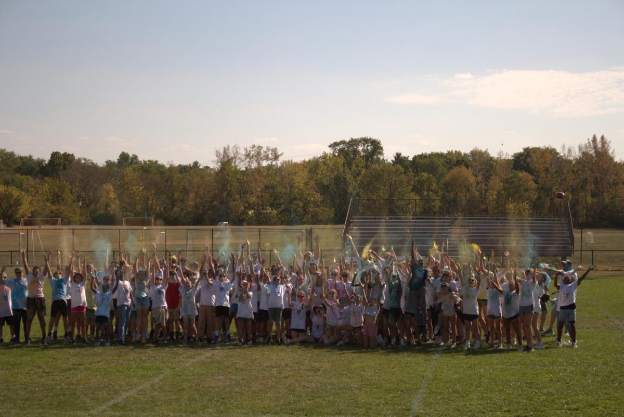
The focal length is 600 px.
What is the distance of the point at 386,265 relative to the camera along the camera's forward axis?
45.9 ft

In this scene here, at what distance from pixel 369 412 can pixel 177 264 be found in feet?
23.4

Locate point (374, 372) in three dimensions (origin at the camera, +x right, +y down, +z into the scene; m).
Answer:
(1.06, 2.77, 10.15)

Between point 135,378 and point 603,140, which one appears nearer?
point 135,378

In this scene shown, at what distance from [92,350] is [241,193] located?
5830 cm

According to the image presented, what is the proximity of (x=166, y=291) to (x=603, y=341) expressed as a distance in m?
9.37

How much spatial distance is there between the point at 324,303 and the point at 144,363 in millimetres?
3954

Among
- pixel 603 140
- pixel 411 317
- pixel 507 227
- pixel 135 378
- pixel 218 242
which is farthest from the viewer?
pixel 603 140

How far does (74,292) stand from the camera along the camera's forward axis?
1279cm

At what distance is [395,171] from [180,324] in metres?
51.4

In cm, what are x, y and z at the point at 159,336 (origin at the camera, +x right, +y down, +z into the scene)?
(-340, 285, 1337)

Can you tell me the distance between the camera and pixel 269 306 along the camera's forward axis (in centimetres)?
1280

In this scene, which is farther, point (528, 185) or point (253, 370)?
point (528, 185)

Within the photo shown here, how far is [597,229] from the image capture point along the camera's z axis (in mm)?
61875

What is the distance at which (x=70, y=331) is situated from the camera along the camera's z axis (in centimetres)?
1288

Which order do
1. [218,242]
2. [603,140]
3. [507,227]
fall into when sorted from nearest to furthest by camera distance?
1. [507,227]
2. [218,242]
3. [603,140]

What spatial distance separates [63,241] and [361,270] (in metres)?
37.1

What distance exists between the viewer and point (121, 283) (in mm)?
12492

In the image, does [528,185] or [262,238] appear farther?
[528,185]

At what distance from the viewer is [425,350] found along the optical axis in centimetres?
1201

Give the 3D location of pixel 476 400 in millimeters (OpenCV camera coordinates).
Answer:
(2325, 2712, 8492)

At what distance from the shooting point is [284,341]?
1300 centimetres

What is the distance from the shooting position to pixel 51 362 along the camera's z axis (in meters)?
11.0
